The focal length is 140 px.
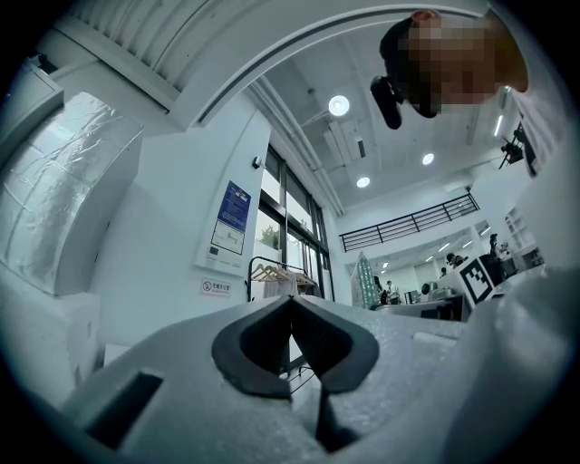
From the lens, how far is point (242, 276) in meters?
1.079

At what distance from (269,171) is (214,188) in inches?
78.12

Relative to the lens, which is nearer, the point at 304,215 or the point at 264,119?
the point at 264,119

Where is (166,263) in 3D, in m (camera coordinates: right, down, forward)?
(-0.738, 0.201, 0.642)

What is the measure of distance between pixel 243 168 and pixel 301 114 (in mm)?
3119

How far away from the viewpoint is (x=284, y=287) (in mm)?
1336

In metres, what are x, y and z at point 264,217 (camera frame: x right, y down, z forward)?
(-0.423, -0.206, 2.206)

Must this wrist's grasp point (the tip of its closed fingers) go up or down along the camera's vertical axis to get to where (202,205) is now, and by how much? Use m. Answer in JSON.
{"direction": "up", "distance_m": 0.245}

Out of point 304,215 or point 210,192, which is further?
point 304,215

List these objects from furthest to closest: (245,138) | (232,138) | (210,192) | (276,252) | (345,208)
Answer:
(345,208) → (276,252) → (245,138) → (232,138) → (210,192)

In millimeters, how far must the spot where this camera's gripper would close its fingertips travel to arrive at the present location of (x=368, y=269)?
94

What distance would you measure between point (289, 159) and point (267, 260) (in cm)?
305.5

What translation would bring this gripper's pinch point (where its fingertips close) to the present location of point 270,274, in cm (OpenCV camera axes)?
(-21.9, 42.6, 131.6)

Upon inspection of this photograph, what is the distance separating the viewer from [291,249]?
2619 millimetres

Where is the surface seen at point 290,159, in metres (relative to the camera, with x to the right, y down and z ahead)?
(0.009, -1.916, 3.470)

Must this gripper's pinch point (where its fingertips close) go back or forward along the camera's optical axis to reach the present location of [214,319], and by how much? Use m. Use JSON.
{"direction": "back", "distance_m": 0.047}

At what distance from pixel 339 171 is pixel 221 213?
4.751 metres

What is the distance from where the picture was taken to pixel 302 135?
2.999 meters

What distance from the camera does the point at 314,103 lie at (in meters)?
2.894

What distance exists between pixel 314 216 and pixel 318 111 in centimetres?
318.4

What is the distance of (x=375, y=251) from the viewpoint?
4.746m

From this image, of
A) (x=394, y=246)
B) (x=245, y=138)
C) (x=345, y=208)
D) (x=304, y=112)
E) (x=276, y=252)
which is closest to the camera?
(x=245, y=138)

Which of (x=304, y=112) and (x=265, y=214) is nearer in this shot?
(x=265, y=214)

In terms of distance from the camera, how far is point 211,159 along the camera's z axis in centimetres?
111.4

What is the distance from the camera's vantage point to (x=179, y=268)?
2.322ft

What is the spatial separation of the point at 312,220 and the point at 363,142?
3.114m

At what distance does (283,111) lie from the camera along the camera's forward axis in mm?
2503
